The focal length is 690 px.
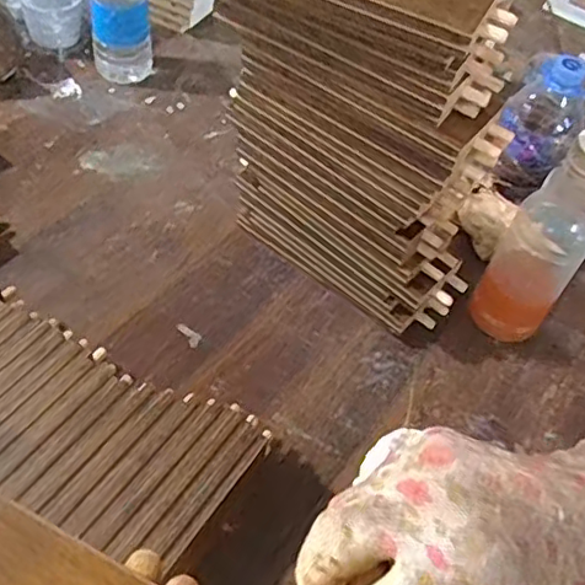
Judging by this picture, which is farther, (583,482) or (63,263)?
(63,263)

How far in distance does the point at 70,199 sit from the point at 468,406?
1.327 ft

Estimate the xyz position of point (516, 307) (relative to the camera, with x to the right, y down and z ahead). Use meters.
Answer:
(0.187, 0.013, 0.575)

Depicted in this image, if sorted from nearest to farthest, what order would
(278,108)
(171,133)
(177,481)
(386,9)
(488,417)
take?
(386,9) < (177,481) < (278,108) < (488,417) < (171,133)

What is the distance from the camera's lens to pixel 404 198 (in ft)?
1.591

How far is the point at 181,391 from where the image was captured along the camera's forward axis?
54.4cm

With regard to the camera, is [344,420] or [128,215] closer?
[344,420]

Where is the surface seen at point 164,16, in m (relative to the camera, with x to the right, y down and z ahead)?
(-0.156, -0.334, 0.816)

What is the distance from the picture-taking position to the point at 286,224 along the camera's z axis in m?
0.602

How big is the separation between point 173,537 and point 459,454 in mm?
220

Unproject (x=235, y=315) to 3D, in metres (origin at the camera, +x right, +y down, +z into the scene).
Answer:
(-0.049, 0.019, 0.597)

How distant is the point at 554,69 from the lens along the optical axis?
654 mm

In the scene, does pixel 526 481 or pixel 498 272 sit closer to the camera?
pixel 526 481

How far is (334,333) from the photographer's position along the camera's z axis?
1.973ft

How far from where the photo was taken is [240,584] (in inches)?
18.83

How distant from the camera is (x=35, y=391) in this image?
18.30 inches

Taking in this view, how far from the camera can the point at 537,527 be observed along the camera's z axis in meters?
0.247

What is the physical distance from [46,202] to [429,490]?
0.501m

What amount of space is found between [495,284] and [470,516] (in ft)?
1.183

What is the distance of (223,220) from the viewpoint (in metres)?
0.660

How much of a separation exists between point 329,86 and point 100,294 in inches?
10.63

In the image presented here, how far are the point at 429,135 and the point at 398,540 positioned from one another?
268 mm

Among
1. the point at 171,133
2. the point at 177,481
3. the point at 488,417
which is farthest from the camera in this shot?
the point at 171,133
